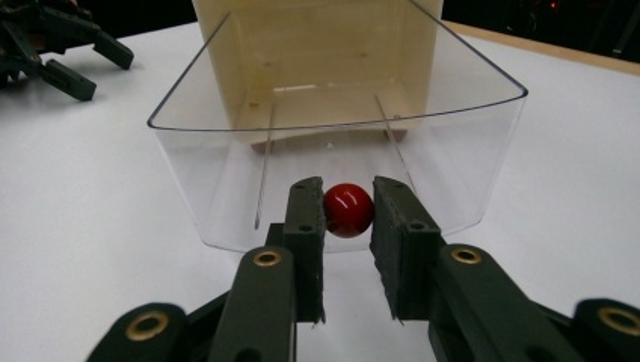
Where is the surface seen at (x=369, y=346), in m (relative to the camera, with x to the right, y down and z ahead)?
(0.020, 0.065, 0.129)

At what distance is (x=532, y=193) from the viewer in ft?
0.613

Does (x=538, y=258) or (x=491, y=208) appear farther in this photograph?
(x=491, y=208)

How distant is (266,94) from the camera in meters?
0.304

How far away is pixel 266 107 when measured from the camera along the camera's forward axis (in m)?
0.283

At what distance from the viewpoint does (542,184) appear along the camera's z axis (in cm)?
19.2

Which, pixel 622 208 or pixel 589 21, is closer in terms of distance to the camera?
pixel 622 208

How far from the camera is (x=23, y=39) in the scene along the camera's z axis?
291mm

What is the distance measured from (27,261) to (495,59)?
0.411 meters

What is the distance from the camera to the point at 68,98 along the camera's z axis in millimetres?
325

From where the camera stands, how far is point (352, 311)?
0.459ft

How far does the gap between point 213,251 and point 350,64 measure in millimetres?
211

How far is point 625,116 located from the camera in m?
0.242

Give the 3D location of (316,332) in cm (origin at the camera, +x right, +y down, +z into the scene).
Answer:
(-0.1, 6.2, 13.4)

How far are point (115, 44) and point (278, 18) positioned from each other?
0.702 feet

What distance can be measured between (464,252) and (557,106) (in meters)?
0.259

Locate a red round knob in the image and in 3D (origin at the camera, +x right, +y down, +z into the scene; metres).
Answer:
[347,208], at (0.008, 0.008, 0.094)

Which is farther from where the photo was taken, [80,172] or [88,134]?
[88,134]

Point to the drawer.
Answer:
(227, 165)
